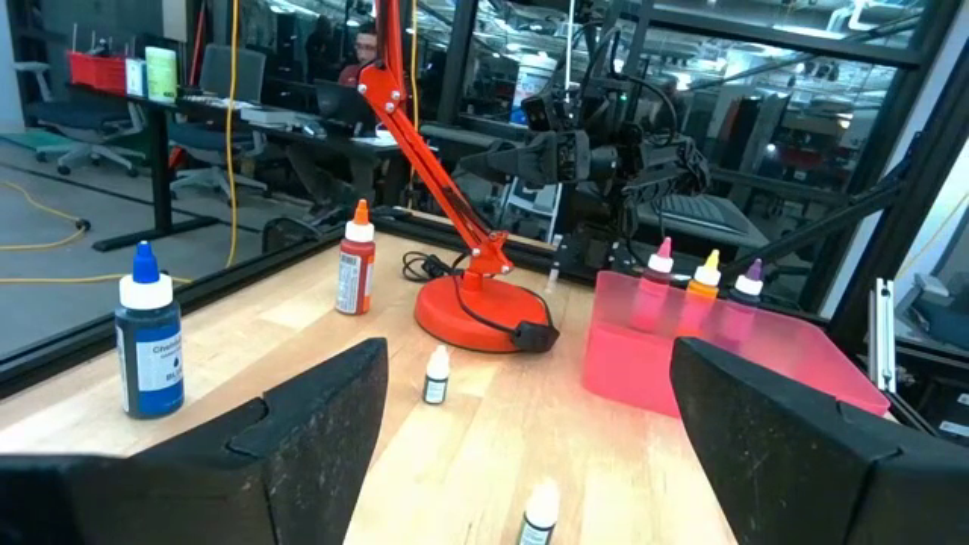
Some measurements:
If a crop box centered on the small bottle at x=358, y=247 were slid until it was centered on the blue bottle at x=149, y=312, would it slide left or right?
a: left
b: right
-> a
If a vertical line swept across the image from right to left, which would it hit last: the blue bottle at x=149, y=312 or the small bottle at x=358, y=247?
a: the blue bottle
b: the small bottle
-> a
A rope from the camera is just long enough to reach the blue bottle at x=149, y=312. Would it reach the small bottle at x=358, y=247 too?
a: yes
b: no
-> b
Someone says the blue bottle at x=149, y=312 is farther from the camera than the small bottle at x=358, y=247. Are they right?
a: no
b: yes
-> a
